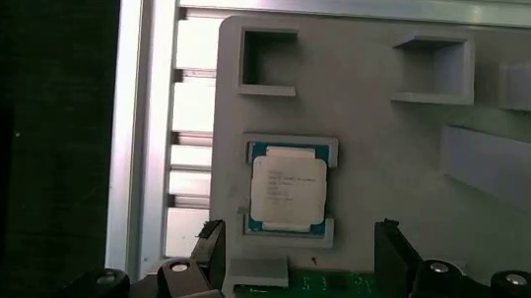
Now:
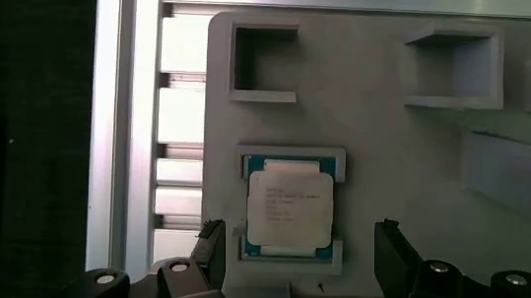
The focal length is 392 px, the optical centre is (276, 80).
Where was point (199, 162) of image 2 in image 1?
[209, 149]
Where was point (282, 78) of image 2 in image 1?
[283, 75]
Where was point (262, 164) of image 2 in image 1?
[265, 150]
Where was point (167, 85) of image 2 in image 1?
[181, 80]
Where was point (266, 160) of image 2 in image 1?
[268, 147]
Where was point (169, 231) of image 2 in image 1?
[181, 210]
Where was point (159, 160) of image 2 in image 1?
[173, 147]
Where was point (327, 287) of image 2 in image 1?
[320, 261]
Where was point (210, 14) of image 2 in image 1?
[221, 17]
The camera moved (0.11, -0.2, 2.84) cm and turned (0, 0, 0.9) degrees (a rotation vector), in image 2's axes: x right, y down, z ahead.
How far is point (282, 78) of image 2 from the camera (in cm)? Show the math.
Same point in image 1: (283, 75)
Lens distortion: small
With the camera's turn undone = (283, 75) rotated by (0, 0, -0.9) degrees = (283, 75)
Shift in y = 75 − 78 = -3 px, too small to triangulate
Estimated depth ≈ 21.4 cm
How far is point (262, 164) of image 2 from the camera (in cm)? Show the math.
Same point in image 1: (265, 150)
Lens distortion: small
With the camera's turn undone = (265, 150) rotated by (0, 0, -0.9) degrees = (266, 150)
Shift in y = 150 − 164 = -14 px
Pixels from centre = 150 − 80 = 70 px
Depth = (focal length × move down − pixels from centre × move ahead) ÷ shift = (392 × (-0.2) − 70 × 2.84) ÷ (-14) = (-78.4 − 198.8) ÷ (-14) = -277.2 ÷ (-14) = 19.8 cm
